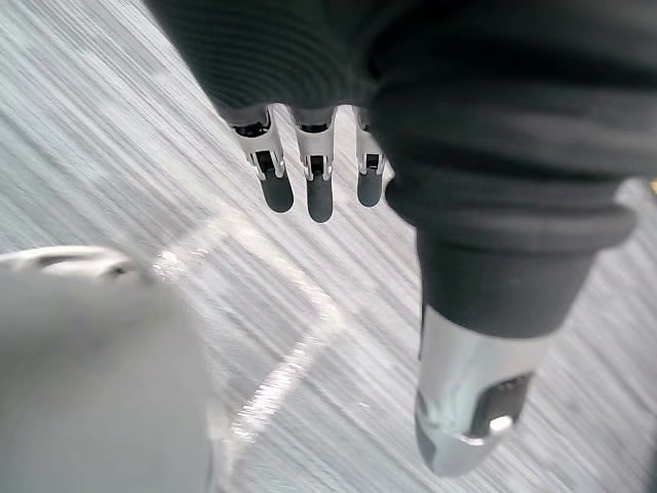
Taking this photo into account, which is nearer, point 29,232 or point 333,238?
point 29,232

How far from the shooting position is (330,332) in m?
0.565

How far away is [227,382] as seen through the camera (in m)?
0.481

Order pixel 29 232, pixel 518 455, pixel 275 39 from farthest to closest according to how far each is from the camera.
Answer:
pixel 518 455
pixel 29 232
pixel 275 39

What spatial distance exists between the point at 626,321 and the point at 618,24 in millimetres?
1298

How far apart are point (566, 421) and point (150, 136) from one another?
1106 millimetres

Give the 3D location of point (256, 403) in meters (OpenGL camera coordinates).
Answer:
(-0.129, -0.235, -0.494)

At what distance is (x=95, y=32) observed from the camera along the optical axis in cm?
49.1

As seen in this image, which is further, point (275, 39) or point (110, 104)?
point (110, 104)

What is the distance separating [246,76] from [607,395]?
3.948 ft

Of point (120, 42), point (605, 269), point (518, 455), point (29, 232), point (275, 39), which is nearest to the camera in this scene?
point (275, 39)

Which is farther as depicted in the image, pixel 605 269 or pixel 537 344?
pixel 605 269

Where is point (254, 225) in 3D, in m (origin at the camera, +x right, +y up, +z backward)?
(-0.146, 0.052, -0.541)

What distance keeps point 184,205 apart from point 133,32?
305 mm

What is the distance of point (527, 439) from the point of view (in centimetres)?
71.6

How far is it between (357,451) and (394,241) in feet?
1.311

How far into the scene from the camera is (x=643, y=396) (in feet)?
3.111

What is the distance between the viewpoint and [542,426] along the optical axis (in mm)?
745

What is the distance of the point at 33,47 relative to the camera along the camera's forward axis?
45.4cm

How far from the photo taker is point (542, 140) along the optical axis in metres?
0.049

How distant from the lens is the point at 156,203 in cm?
48.3

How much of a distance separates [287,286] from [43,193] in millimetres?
368

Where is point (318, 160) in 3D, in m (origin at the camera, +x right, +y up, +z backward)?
(-0.009, 0.045, -0.149)
